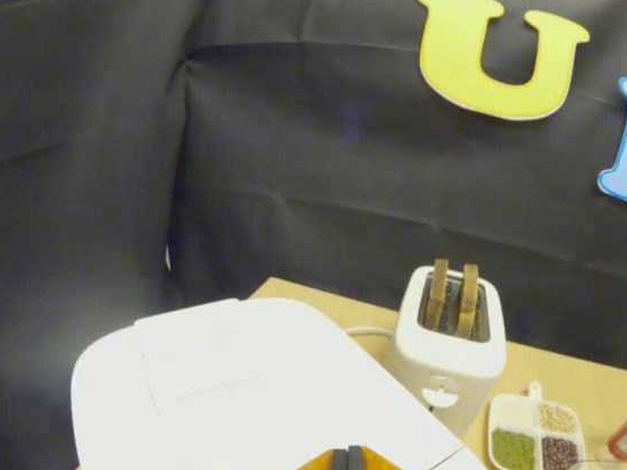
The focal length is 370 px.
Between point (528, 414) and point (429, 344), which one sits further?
point (528, 414)

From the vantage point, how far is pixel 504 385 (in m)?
0.50

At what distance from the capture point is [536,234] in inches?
25.58

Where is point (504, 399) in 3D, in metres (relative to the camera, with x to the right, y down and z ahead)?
(0.306, 0.287, 0.460)

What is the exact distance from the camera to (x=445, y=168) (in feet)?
2.21

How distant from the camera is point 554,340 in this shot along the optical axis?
0.70 meters

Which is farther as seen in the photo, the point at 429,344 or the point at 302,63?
the point at 302,63

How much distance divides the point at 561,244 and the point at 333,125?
21.73 inches

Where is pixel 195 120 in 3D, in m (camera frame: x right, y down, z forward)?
(-0.277, -0.315, 0.791)

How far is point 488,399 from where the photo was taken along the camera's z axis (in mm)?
470

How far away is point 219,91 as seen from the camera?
2.467ft

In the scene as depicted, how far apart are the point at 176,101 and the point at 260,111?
0.22 metres

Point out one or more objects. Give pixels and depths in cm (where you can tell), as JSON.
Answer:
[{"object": "white rice cooker", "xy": [250, 402]}, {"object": "white toaster", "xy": [453, 338], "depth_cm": 37.4}]

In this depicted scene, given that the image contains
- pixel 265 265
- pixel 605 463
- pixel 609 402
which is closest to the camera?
pixel 605 463

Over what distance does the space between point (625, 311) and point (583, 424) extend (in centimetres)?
40.1

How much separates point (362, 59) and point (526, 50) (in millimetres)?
330

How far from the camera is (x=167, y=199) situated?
84.0 cm

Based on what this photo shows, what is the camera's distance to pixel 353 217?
76.5 centimetres
